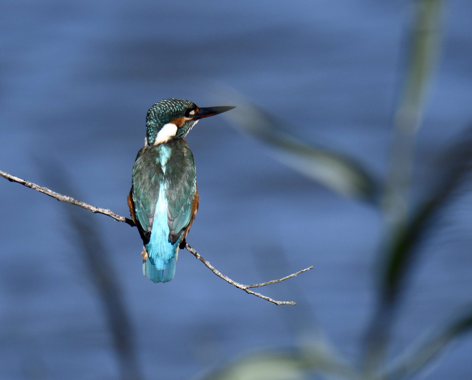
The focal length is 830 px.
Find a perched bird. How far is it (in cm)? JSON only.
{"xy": [166, 185], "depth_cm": 69.4}
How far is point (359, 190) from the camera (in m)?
0.451
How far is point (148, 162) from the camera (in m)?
0.705
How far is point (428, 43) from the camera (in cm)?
42.1
